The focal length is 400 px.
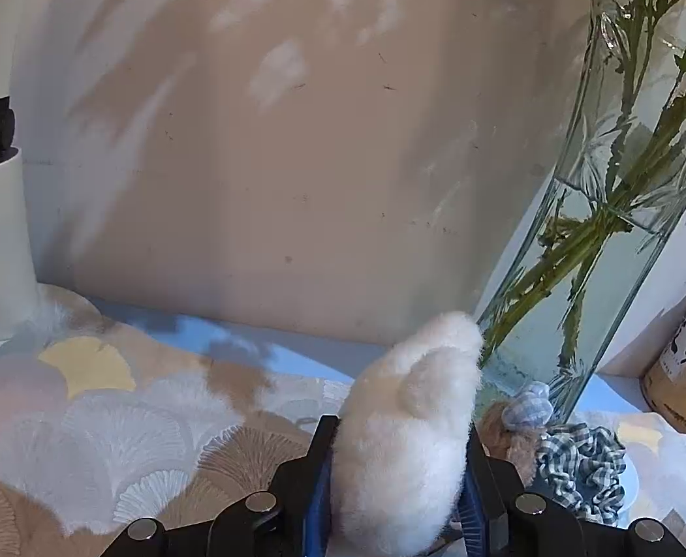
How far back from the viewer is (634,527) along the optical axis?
0.158 feet

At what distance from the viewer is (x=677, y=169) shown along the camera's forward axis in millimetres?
136

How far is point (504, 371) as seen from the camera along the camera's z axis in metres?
0.213

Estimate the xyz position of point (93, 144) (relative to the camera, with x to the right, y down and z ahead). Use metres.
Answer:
(-0.155, -0.086, 0.203)

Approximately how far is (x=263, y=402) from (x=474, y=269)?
16.1 centimetres

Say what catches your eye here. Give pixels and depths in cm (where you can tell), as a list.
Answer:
- checked scrunchie (584, 472): 14.0 cm
- tall glass vase (639, 175)
- white fluffy plush toy (408, 449): 7.7 cm
- small brown plush (500, 434): 15.6 cm

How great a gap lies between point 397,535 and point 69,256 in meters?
0.273

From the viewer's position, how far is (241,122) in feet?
0.684

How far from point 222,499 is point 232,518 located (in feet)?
0.313

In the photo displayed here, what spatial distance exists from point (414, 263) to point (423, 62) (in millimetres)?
128

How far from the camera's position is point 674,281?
0.277 m

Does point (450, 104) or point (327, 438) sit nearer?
point (327, 438)

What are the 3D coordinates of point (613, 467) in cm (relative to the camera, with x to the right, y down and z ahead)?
(12.7, 8.8, 14.3)

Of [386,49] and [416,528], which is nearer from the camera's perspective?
[416,528]

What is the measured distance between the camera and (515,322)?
208mm

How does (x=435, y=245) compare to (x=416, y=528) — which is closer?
(x=416, y=528)

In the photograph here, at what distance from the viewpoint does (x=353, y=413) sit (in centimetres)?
9.3

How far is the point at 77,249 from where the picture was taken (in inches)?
9.20
